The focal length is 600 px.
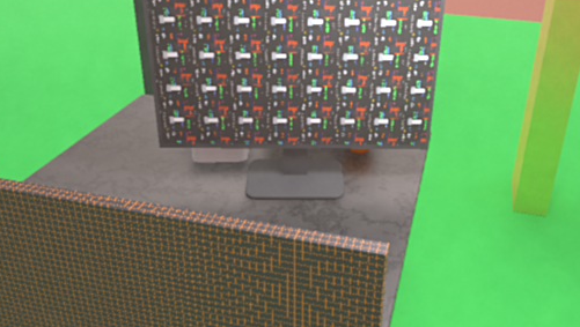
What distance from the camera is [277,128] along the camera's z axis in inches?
52.03

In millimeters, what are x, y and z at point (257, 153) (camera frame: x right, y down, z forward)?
(-80, -27, 1507)

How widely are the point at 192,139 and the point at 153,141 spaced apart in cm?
26.3

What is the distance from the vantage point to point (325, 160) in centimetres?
145.3

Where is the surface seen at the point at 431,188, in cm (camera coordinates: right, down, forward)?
(68.7, 12.3, 288.0)

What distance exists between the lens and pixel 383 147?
1339 mm

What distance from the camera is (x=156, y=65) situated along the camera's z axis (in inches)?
49.42

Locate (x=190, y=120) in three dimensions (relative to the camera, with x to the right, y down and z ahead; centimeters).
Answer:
(-21.5, -9.4, 131.7)

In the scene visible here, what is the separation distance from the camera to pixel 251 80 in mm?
1267

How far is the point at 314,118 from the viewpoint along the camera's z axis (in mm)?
1307

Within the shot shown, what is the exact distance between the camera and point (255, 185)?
1.353 metres

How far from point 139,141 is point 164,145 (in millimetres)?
242

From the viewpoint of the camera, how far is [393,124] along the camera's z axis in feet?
4.296

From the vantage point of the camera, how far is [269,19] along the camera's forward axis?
1200mm
